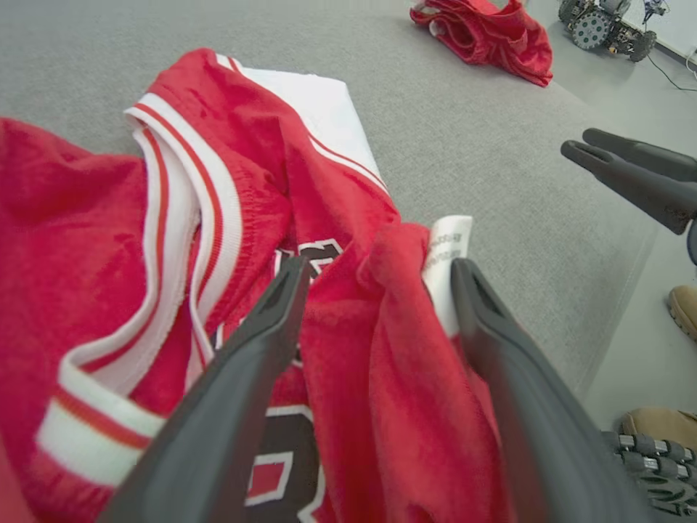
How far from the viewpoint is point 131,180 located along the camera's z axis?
157 mm

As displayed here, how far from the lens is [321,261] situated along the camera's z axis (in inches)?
6.00

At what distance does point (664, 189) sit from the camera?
17.3 centimetres

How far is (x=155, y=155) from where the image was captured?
163 mm

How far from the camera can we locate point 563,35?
2.265 meters

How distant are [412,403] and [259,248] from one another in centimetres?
9.6

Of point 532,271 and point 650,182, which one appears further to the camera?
point 532,271

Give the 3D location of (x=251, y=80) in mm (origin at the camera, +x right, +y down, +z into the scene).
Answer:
(-54, -102, 197)

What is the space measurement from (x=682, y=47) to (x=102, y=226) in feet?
13.649

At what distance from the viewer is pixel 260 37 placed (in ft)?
0.995

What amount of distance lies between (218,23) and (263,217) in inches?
9.48

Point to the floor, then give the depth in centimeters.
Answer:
[644, 364], 65.6 centimeters

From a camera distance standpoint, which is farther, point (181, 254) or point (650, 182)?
point (650, 182)

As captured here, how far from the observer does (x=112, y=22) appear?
0.861ft

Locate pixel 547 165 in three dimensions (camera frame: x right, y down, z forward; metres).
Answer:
(0.182, -0.088, 0.309)

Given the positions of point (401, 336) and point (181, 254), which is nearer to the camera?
point (401, 336)

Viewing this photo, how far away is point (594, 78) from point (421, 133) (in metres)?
2.327

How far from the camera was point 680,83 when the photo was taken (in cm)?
231.2
